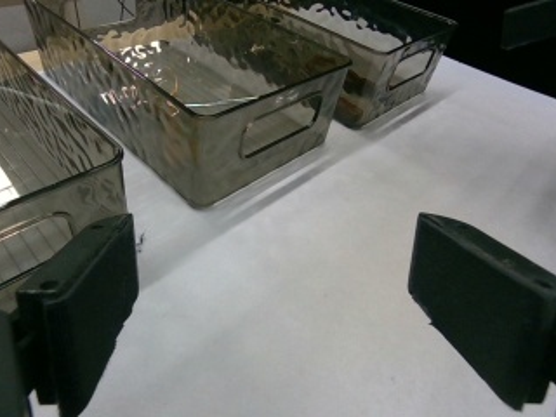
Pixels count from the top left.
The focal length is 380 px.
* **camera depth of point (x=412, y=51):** 14.0 inches
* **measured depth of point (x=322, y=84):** 10.9 inches
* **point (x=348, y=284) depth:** 9.4 inches
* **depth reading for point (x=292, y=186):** 11.7 inches
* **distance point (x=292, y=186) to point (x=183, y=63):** 8.7 inches
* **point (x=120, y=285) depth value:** 3.2 inches
